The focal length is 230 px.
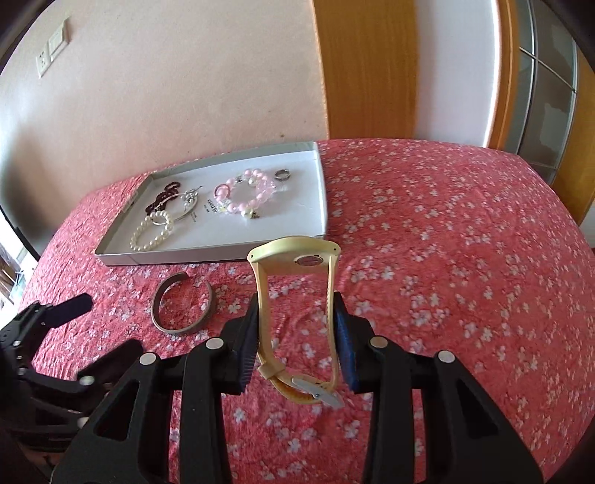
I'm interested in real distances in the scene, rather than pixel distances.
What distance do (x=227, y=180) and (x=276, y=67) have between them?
0.201 metres

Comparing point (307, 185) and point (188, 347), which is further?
point (307, 185)

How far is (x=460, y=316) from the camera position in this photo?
141 mm

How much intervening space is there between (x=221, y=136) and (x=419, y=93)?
366 millimetres

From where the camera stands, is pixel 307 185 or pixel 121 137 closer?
pixel 307 185

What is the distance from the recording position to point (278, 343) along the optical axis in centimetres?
15.4

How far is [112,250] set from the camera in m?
0.236

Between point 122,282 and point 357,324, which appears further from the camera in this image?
point 122,282

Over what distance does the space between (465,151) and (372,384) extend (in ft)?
1.406

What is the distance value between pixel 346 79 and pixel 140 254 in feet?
1.205

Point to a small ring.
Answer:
(283, 174)

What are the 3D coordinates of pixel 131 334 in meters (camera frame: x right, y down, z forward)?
(-0.160, 0.088, 0.166)

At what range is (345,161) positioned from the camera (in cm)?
30.6

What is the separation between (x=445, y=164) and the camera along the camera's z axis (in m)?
0.282

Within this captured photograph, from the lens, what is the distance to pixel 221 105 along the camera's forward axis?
0.340 metres

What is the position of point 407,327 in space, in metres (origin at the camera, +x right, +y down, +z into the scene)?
(0.081, 0.061, 0.147)

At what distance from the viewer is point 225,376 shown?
5.9cm

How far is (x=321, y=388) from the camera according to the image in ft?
0.297

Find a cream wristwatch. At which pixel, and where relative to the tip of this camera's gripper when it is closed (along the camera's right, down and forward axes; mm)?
(294, 257), offset (-2, -30, -22)
